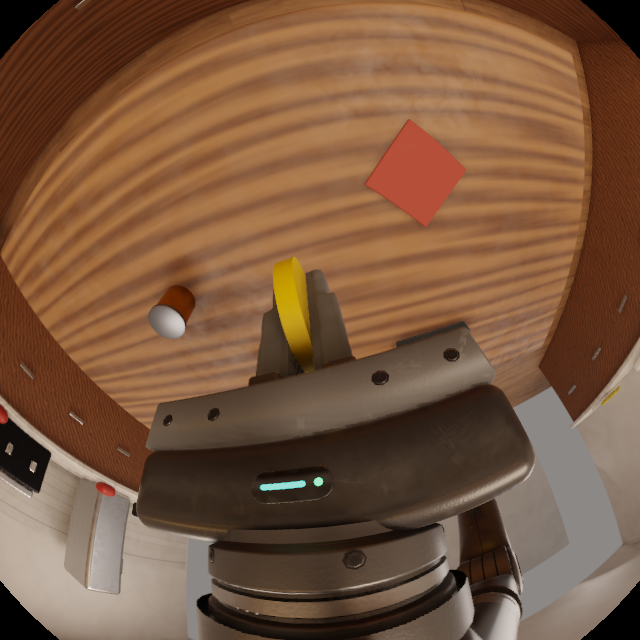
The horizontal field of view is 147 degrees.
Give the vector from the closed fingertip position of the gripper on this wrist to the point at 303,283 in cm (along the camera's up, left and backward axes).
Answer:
(-0.1, -0.2, 2.4)

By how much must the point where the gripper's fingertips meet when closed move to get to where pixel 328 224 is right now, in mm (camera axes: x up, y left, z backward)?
(106, -22, -158)

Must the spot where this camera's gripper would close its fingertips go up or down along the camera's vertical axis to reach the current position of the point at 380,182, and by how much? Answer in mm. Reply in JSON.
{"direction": "up", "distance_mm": 153}

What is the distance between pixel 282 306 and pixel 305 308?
15mm

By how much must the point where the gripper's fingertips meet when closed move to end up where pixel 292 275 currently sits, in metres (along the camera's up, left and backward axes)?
(-0.001, 0.001, 0.050)

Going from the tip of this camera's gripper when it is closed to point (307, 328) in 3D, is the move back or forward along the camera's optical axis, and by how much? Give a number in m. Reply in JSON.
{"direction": "back", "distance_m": 0.051}

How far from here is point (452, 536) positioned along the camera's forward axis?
9.554ft

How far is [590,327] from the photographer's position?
125.1 centimetres

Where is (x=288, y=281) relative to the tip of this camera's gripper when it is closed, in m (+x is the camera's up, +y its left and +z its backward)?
(-0.004, 0.002, 0.051)

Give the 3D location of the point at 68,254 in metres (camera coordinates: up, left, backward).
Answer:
(0.117, 0.449, -0.270)

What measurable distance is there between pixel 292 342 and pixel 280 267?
0.113 ft

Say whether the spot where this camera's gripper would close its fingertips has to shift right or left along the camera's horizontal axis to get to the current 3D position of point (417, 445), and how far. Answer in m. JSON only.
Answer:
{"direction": "right", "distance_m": 0.032}

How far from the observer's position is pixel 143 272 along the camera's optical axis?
1.051ft

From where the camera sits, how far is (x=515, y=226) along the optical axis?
31.7 cm

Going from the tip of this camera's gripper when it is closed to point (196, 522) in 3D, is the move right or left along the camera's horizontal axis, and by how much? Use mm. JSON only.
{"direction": "left", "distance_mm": 19}

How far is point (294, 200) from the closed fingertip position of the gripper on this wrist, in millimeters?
189

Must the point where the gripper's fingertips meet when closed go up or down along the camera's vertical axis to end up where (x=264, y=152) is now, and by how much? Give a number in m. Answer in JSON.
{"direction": "up", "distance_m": 0.180}

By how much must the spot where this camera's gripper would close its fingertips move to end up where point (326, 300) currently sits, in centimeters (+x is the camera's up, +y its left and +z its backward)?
(-1.0, -1.4, 3.6)

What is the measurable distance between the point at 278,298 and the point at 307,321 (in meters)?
0.016

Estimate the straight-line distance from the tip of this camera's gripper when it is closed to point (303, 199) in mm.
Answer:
189
